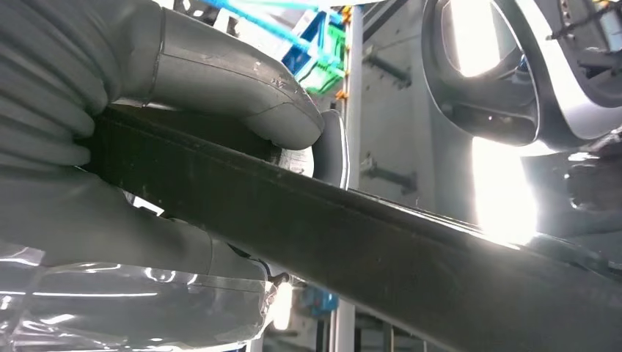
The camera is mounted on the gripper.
Give the depth of point (460, 119) relative to the camera.
Answer:
About 37.3 cm
